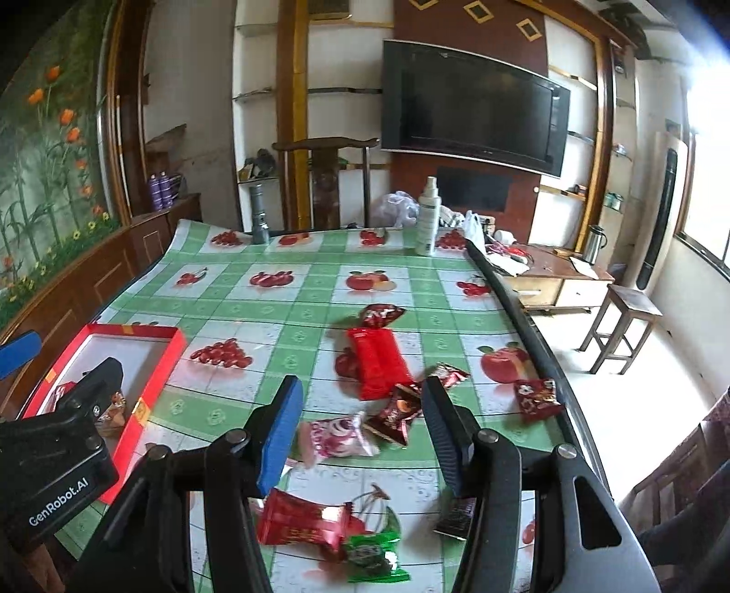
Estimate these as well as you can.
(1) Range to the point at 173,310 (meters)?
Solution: roughly 0.426 meters
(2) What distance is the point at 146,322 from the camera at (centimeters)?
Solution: roughly 39.4 centimeters
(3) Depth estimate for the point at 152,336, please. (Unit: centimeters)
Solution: roughly 34.3 centimeters
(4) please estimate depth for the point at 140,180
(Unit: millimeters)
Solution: roughly 1139 millimeters
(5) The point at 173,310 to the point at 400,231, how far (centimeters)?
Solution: roughly 53.1 centimeters
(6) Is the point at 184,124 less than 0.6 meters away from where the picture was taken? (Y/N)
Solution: N
